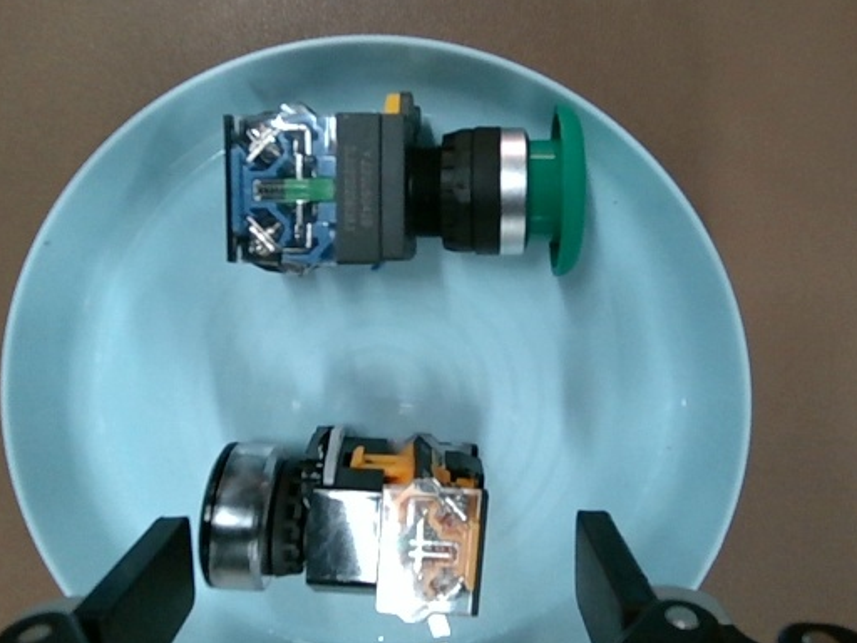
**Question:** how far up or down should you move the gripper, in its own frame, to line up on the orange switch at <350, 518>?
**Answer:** Up by 0.8 centimeters

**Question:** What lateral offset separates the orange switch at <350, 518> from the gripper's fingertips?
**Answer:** Left by 0.8 centimeters

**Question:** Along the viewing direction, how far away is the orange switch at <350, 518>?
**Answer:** Around 15.1 centimeters

